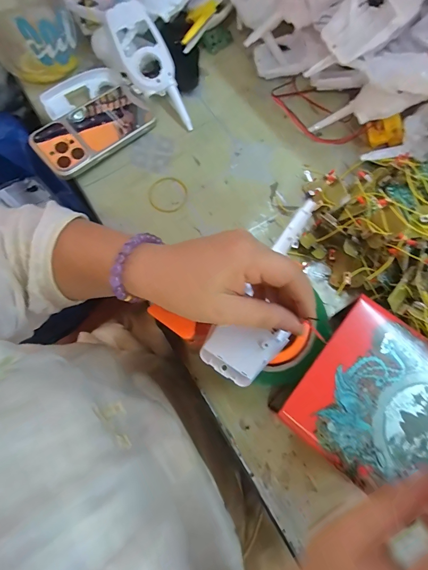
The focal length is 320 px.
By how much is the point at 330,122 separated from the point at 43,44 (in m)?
0.372

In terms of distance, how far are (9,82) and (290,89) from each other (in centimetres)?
48.2

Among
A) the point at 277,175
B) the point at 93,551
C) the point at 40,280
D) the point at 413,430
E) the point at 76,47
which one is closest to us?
the point at 93,551

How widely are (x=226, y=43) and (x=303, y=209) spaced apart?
1.112ft

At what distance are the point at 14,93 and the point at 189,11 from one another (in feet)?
1.170

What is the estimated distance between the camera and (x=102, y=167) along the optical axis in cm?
40.7

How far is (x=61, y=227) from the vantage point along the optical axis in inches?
10.90

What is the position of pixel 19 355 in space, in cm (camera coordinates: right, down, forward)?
(-14.7, 5.3, 25.1)

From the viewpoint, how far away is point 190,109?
0.417m

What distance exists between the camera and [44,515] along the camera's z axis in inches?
7.57

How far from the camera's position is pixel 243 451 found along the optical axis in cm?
30.8

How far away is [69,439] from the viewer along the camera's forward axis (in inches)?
9.01

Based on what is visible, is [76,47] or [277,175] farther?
[76,47]

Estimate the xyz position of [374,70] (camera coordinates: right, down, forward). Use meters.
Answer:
(0.184, -0.246, 0.344)

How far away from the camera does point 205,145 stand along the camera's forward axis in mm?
409

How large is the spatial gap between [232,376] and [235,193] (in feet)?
0.727

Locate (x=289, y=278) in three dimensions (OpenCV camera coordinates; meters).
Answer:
(0.049, -0.005, 0.204)

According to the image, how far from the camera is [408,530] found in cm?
15.6

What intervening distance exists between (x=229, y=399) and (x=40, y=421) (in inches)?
6.68

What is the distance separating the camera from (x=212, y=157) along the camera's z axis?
15.81 inches

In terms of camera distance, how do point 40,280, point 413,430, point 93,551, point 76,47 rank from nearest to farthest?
point 93,551 → point 413,430 → point 40,280 → point 76,47

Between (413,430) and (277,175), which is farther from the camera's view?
(277,175)
